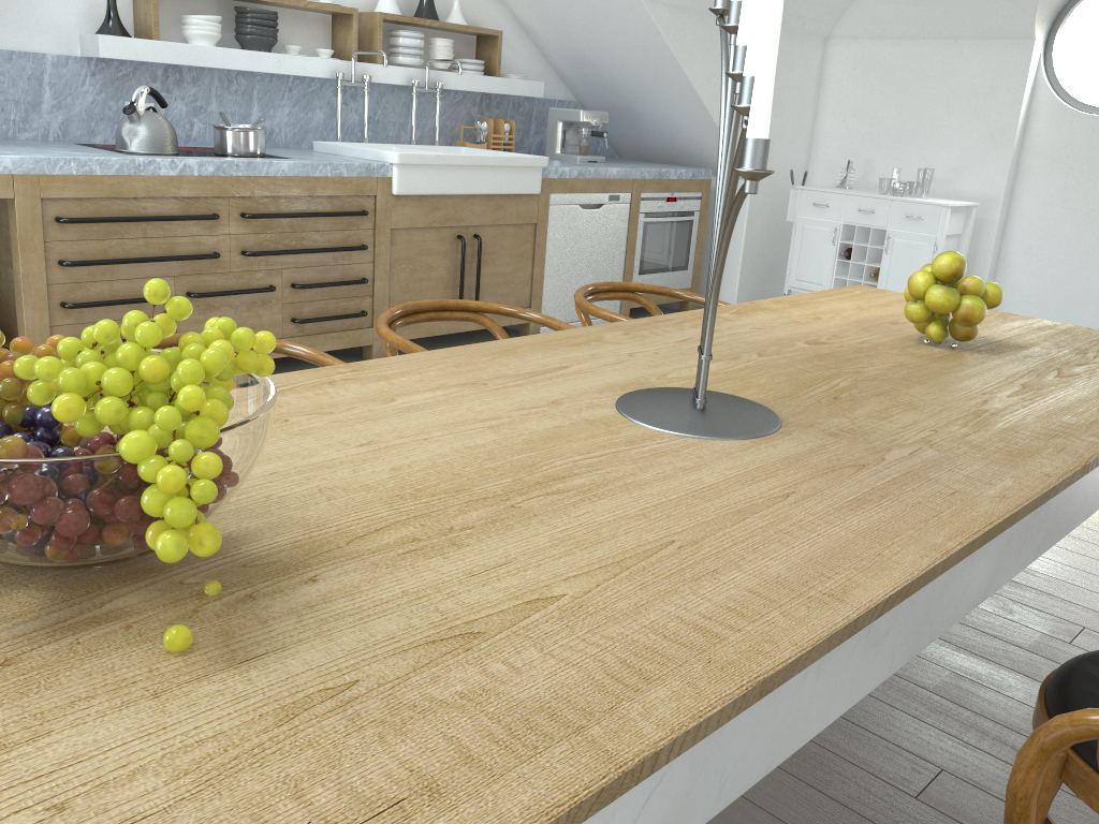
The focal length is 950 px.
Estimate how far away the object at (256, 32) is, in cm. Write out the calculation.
Edges: (235, 25), (277, 34)
True size ≈ 21.4 cm
Apparent size = √((277 - 235)² + (34 - 25)²) = 43 px
Depth = focal length × true size / apparent size = 950 × 21.4 / 43 = 472.8 cm
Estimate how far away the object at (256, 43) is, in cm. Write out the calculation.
Edges: (234, 37), (277, 41)
True size ≈ 21.3 cm
Apparent size = √((277 - 234)² + (41 - 37)²) = 43 px
Depth = focal length × true size / apparent size = 950 × 21.3 / 43 = 470.6 cm
